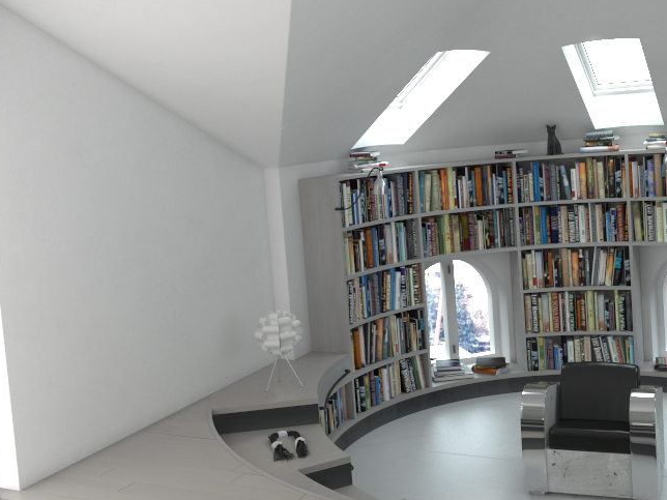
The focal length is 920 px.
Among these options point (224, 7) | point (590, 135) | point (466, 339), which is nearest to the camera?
point (224, 7)

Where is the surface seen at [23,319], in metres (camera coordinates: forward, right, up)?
(4.86, -1.63, -0.36)

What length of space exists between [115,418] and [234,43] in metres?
2.32

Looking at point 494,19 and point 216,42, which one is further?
point 494,19

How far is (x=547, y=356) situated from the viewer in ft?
26.6

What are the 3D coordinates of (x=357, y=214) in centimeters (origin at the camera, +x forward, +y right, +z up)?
(726, 19, 28)

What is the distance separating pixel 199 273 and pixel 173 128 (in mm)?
993

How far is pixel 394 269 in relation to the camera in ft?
24.8

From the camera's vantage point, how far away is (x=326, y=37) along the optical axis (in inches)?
197

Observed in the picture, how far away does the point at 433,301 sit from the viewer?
26398mm

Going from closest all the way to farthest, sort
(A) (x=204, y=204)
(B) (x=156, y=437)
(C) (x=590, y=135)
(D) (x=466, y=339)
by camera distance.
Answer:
(B) (x=156, y=437), (A) (x=204, y=204), (C) (x=590, y=135), (D) (x=466, y=339)

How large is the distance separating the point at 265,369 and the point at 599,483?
2.48 metres

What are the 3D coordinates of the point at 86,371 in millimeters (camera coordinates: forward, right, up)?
(5274, -1403, -686)

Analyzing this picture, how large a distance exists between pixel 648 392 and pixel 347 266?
96.6 inches

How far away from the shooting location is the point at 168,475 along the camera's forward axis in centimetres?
489

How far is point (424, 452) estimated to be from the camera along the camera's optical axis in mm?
6858

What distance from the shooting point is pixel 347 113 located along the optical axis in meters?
6.63

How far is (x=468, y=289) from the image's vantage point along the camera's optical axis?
27014mm

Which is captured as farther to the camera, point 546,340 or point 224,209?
point 546,340

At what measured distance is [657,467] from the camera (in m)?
5.63

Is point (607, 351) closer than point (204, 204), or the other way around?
point (204, 204)

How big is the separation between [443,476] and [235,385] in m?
1.57

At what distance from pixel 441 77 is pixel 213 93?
7.89 ft
